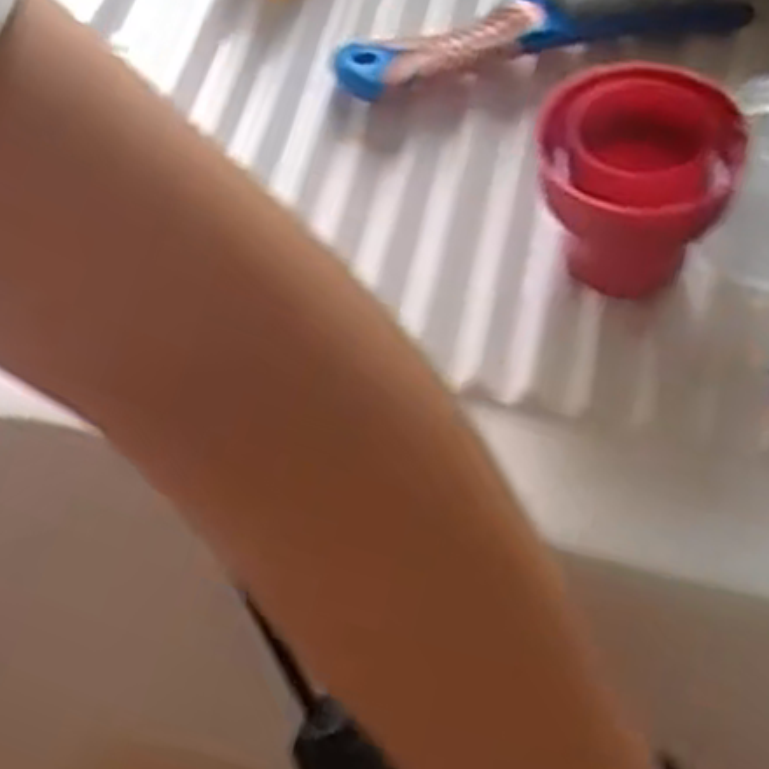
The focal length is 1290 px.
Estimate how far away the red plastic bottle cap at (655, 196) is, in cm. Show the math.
Edge pixels: (642, 61), (642, 300)
Physical span: about 7.1 cm
Apparent span = 300 - 61 = 239 px
Depth = focal length * physical span / apparent span = 1290 * 7.1 / 239 = 38.3 cm
